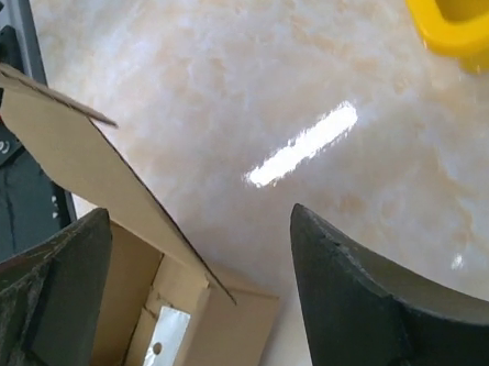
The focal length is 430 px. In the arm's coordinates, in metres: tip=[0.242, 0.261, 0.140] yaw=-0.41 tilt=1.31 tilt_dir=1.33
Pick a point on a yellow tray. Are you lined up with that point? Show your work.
Yellow tray: at (487, 15)
Going straight down, the gripper lands at: (320, 265)
Gap right in the image ≈ 0.104 m
Gap up in the image ≈ 0.087 m
Image right, in the arm's axes = (cos(yaw), sin(yaw)) = (cos(-0.41), sin(-0.41)) = (0.917, -0.399)
Image up, in the arm's axes = (-sin(yaw), cos(yaw)) = (0.399, 0.917)
Move = gap right · image right + gap up · image up = 0.104 · (0.917, -0.399) + 0.087 · (0.399, 0.917) = (0.130, 0.038) m
Target = tip + move = (0.242, 0.261) + (0.130, 0.038) = (0.372, 0.299) m
Distance to move = √(0.130² + 0.038²) = 0.135 m
Lined up (within 0.02 m)? 0.135 ≥ 0.02, so no
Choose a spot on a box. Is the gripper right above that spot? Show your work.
Box: at (157, 270)
Going straight down, the gripper lands at: (320, 265)
Gap right in the image ≈ -0.121 m
Gap up in the image ≈ 0.006 m
Image right, in the arm's axes = (cos(yaw), sin(yaw)) = (cos(-0.41), sin(-0.41)) = (0.917, -0.399)
Image up, in the arm's axes = (-sin(yaw), cos(yaw)) = (0.399, 0.917)
Move = gap right · image right + gap up · image up = -0.121 · (0.917, -0.399) + 0.006 · (0.399, 0.917) = (-0.109, 0.054) m
Target = tip + move = (0.242, 0.261) + (-0.109, 0.054) = (0.133, 0.315) m
Distance to move = √((-0.109)² + 0.054²) = 0.122 m
Lined up (within 0.02 m)? 0.122 ≥ 0.02, so no
